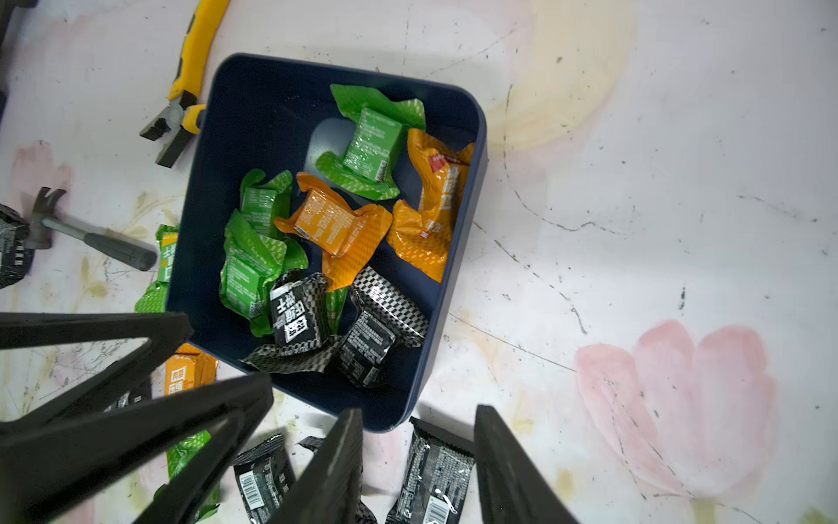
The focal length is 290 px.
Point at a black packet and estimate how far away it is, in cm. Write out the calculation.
Position in the image: (436, 476)
Edge pixels: (405, 472), (468, 487)
Span in pixels = sqrt((468 - 405)^2 + (487 - 472)^2) = 65 px
Real span: about 4.4 cm
Depth = focal length * real span / span in pixels = 290 * 4.4 / 65 = 19.6 cm
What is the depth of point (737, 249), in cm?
17.3
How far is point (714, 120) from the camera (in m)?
0.176
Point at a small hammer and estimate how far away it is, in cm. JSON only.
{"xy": [85, 236], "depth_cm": 29.0}
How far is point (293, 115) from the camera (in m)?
0.244
